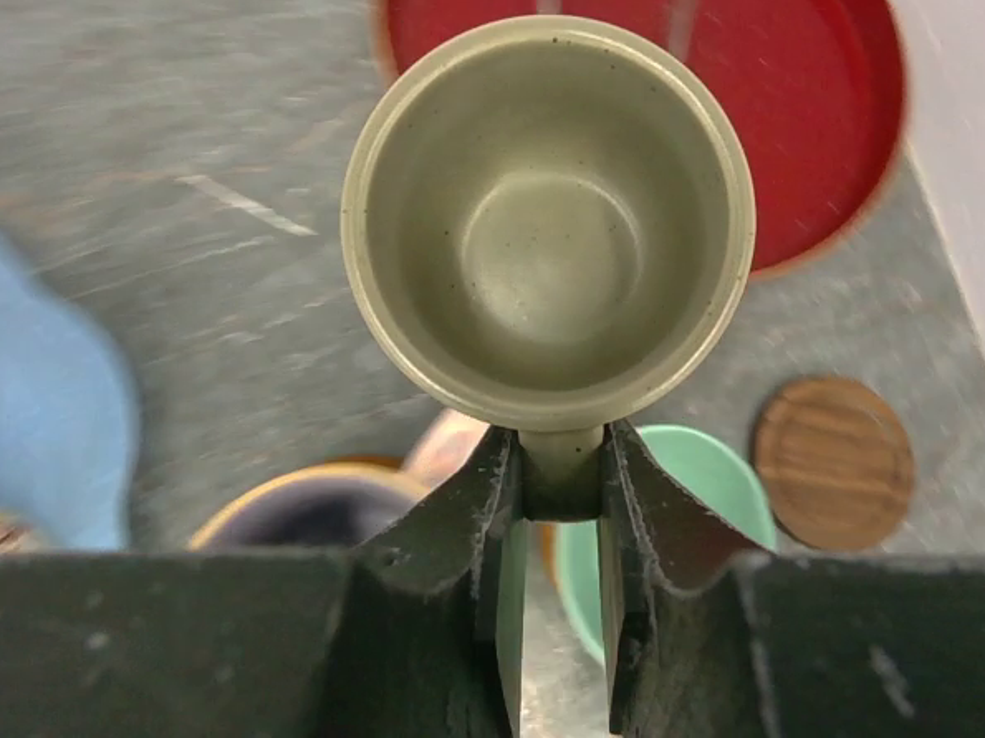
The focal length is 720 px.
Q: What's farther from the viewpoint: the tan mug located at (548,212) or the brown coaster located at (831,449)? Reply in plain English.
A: Of the tan mug located at (548,212) and the brown coaster located at (831,449), the camera is farther from the brown coaster.
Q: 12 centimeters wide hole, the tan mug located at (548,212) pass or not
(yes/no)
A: yes
